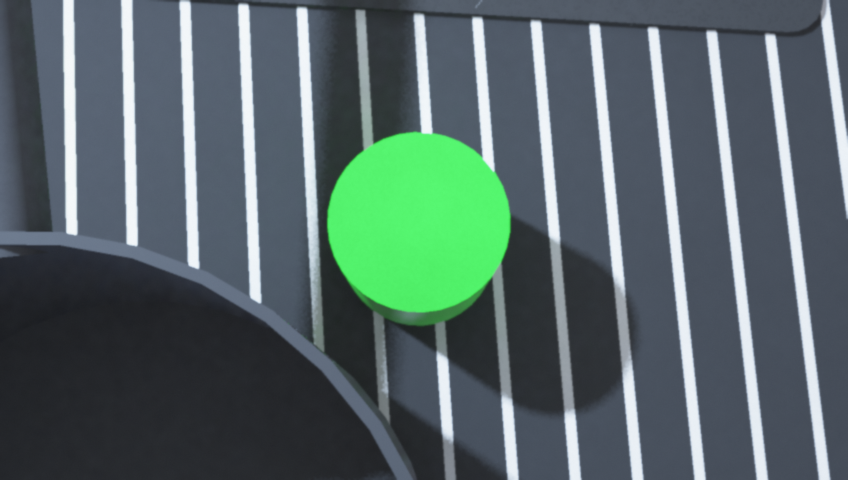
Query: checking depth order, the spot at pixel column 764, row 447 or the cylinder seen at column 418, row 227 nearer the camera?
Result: the cylinder seen at column 418, row 227
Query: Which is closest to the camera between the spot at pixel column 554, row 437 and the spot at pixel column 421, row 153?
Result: the spot at pixel column 421, row 153
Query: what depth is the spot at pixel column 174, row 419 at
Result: 33.4 centimeters
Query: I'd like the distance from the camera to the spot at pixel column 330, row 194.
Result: 34.9 centimeters
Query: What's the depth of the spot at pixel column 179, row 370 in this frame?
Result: 33.6 centimeters
